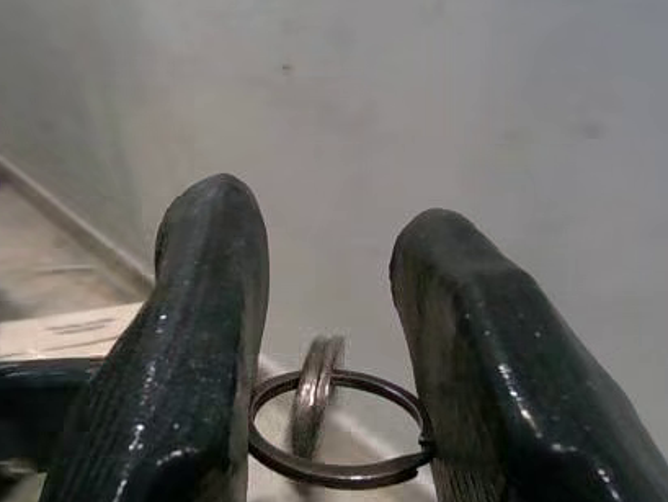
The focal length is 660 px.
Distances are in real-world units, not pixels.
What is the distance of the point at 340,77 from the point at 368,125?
66 mm

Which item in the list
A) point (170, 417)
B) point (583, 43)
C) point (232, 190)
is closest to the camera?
point (170, 417)

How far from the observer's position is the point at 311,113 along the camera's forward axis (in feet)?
2.741

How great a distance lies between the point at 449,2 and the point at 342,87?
18.7 cm

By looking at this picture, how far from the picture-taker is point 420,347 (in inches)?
3.64

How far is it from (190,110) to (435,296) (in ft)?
3.226

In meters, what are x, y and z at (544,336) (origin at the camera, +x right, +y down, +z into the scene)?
(0.021, 0.008, 0.069)

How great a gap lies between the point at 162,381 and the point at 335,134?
30.59 inches

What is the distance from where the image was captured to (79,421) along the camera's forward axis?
6.0 centimetres

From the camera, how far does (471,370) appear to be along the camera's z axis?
69 millimetres

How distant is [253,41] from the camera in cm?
85.4

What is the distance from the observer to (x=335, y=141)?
82.6 centimetres

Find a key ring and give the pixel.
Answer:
[340,429]

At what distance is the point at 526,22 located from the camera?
59.0 cm

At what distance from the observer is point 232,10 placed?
0.856 metres

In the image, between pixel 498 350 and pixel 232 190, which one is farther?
pixel 232 190

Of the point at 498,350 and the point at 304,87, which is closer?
the point at 498,350

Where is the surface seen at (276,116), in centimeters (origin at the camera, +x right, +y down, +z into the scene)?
(-7.6, -18.1, 87.9)
